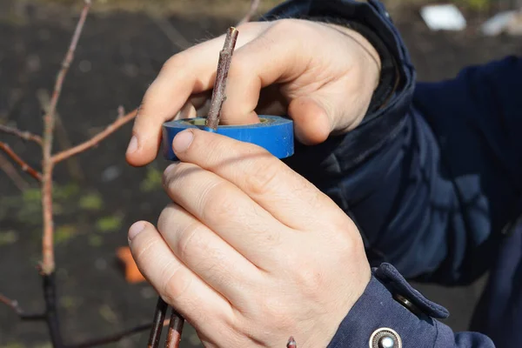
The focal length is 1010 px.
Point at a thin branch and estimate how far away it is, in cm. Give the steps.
Location: (221, 78)
Edge pixels: (210, 129), (232, 27)
Size in the image = √((232 − 210)² + (129 − 27)²) = 104 px
Physical size ≈ 4.8 cm
Depth = focal length × physical size ÷ size in the image = 1010 × 4.8 ÷ 104 = 46.6 cm
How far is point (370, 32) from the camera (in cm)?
64.2
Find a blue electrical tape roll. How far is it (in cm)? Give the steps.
Location: (252, 134)
Edge pixels: (163, 132), (292, 136)
Size in the image = √((292 − 163)² + (136 − 132)²) = 129 px
Physical size ≈ 6.3 cm
Depth = focal length × physical size ÷ size in the image = 1010 × 6.3 ÷ 129 = 49.3 cm
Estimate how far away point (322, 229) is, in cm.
46.6
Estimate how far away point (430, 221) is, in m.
0.713
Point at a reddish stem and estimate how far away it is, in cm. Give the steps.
Location: (94, 138)
Edge pixels: (53, 163), (137, 111)
Size in the image = √((137 − 53)² + (163 − 111)²) = 99 px
Physical size ≈ 6.2 cm
Depth = focal length × physical size ÷ size in the image = 1010 × 6.2 ÷ 99 = 63.3 cm
